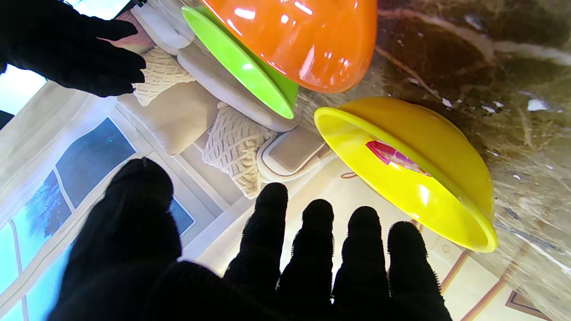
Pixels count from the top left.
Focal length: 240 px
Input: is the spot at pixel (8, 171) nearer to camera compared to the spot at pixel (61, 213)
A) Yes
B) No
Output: B) No
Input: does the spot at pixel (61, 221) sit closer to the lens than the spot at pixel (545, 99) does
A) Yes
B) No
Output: B) No
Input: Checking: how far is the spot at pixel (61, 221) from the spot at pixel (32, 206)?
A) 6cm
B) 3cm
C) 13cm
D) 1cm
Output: C) 13cm
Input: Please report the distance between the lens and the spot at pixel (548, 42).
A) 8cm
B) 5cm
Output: A) 8cm
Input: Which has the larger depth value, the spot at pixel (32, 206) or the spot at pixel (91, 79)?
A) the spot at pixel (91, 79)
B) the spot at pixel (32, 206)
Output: B) the spot at pixel (32, 206)
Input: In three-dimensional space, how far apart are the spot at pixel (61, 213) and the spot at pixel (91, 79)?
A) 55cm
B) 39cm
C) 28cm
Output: A) 55cm
